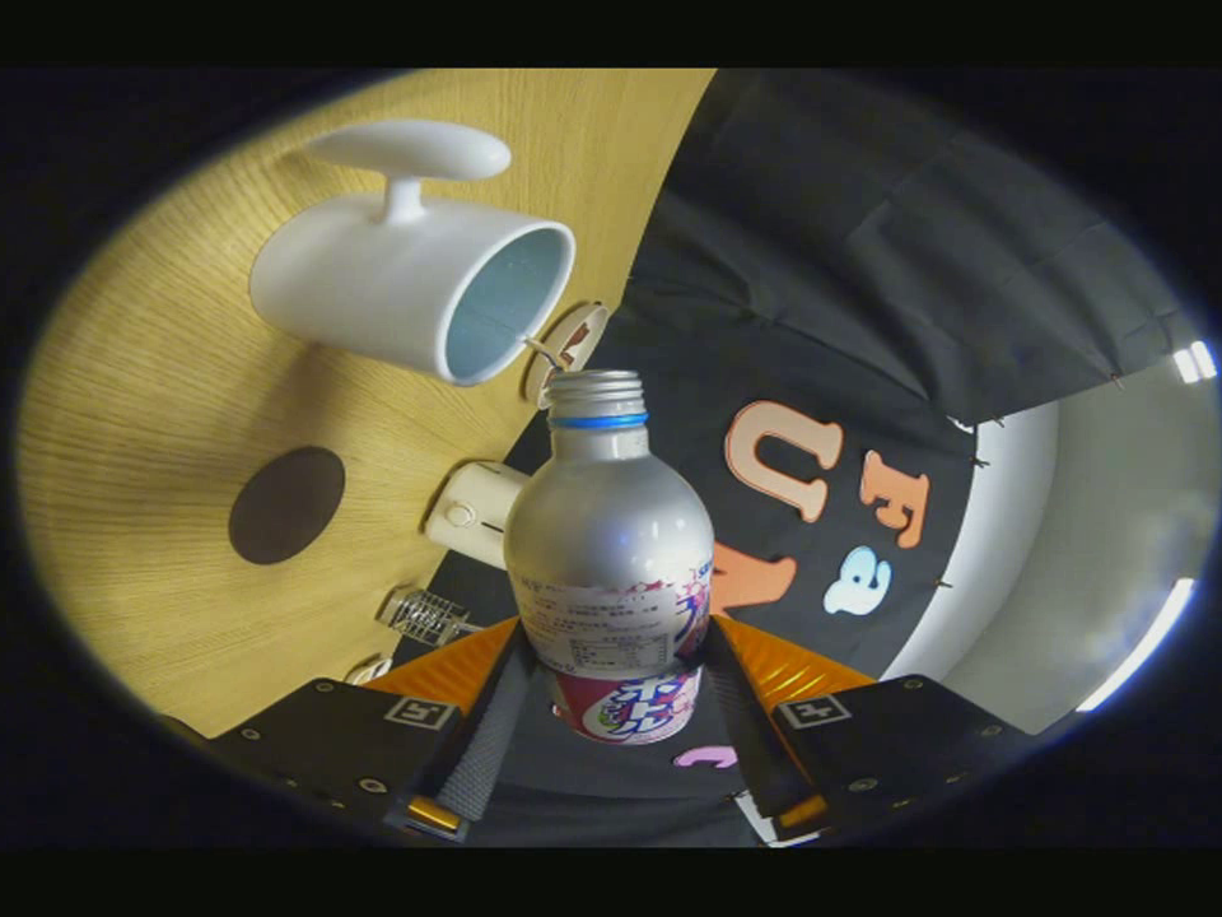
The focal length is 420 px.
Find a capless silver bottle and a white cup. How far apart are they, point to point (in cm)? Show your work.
Capless silver bottle: pixel (610, 548), depth ≈ 9.9 cm
White cup: pixel (406, 287), depth ≈ 8.6 cm
Difference in the image plane ≈ 9.1 cm
Depth difference = 9.9 - 8.6 = 1.3 cm
Total distance = sqrt(difference in the image plane^2 + depth difference^2) = sqrt(9.1^2 + 1.3^2) = 9.2 cm
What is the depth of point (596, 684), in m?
0.113
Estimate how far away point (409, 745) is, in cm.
5.7
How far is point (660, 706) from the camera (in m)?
0.119
